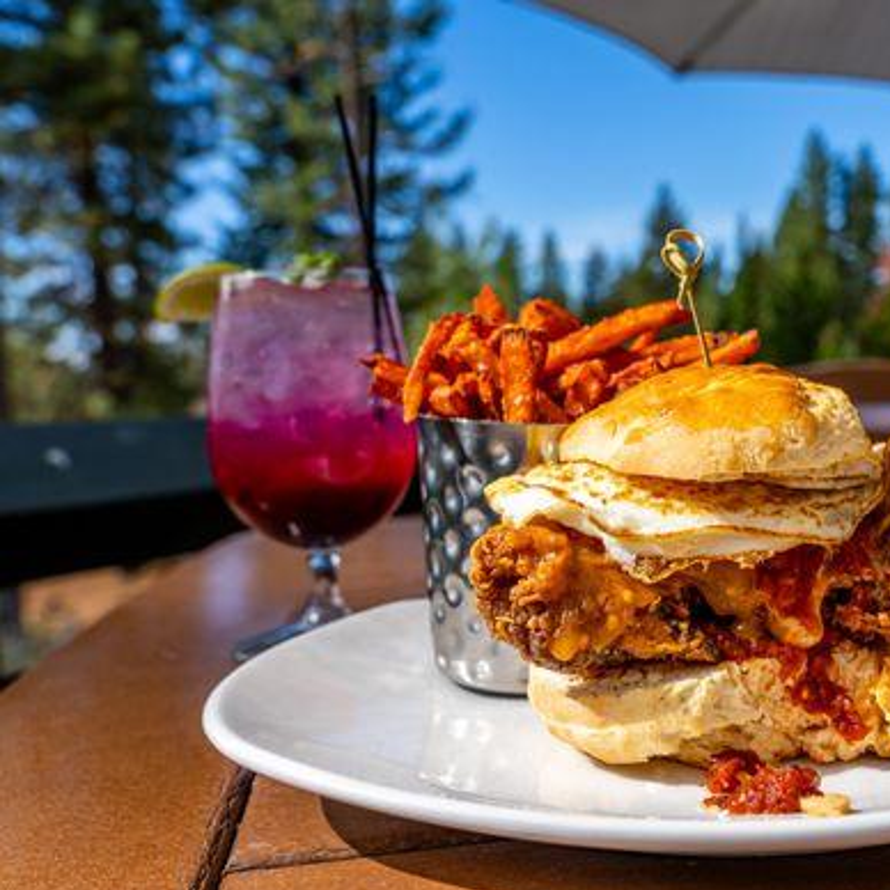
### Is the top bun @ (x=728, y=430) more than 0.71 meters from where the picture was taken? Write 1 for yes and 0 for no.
0

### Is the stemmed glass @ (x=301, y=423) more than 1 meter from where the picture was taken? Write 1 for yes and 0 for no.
0

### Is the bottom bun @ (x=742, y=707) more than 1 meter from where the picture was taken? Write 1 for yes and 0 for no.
0

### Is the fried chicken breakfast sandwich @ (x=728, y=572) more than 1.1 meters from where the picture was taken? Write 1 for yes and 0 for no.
0

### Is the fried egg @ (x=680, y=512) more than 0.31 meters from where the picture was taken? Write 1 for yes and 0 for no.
1

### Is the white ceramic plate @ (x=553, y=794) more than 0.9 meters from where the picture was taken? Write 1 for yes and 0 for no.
0

